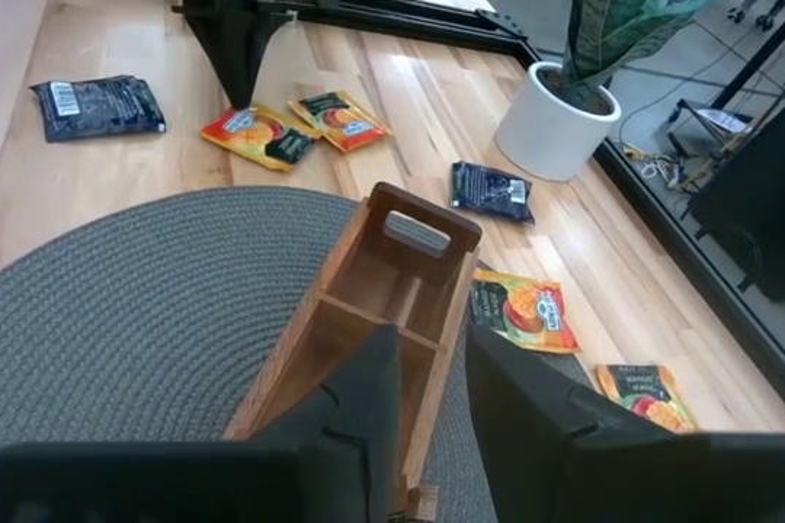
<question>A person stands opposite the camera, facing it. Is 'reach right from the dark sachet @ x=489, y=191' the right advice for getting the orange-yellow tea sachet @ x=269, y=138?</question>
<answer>Yes</answer>
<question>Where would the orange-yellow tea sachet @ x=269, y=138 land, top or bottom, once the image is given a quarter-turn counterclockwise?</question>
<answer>Bottom</answer>
